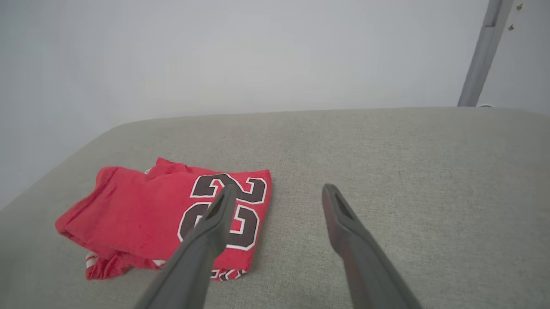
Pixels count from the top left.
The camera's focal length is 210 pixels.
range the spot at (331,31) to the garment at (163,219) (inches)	20.1
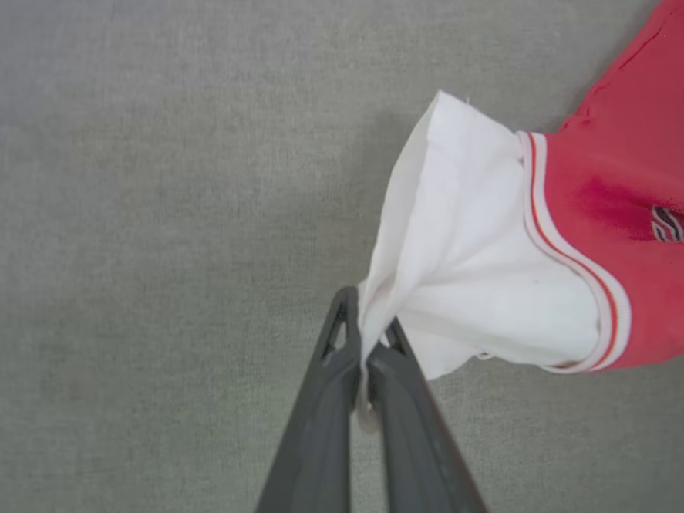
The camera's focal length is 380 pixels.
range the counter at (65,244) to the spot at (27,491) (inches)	4.2
